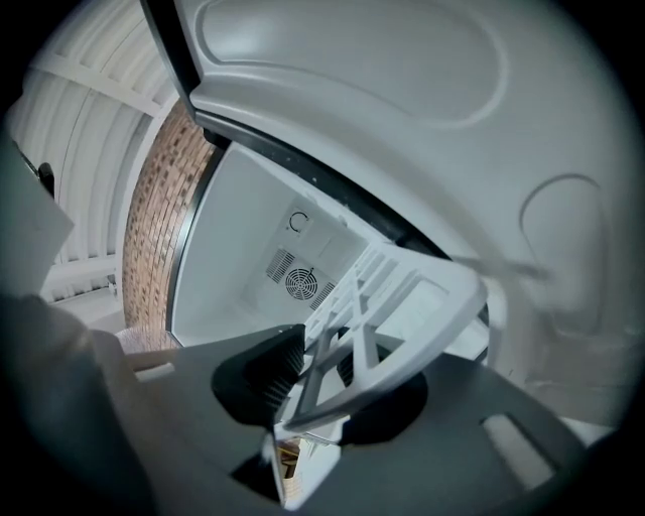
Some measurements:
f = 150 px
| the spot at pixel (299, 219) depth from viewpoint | 34.9 centimeters |
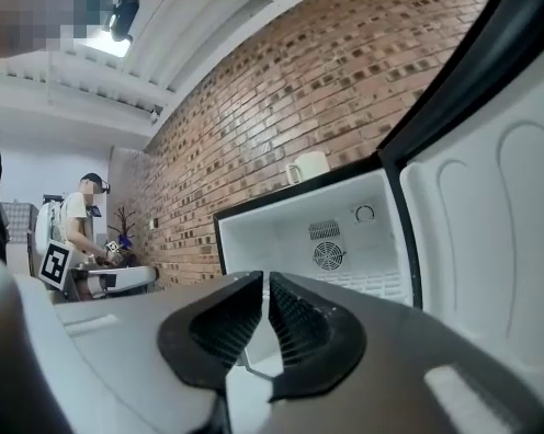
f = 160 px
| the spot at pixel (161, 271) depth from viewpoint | 143.8 centimeters |
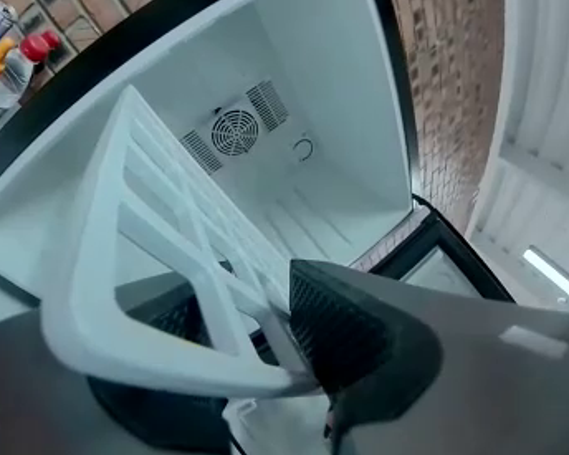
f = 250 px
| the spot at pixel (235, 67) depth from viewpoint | 30.9 centimeters |
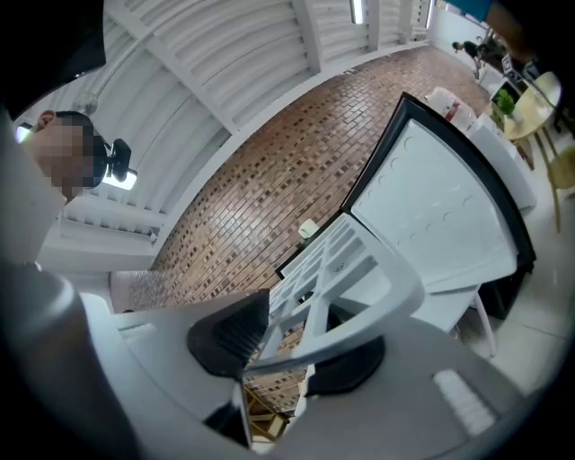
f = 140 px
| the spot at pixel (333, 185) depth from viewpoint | 93.2 centimeters |
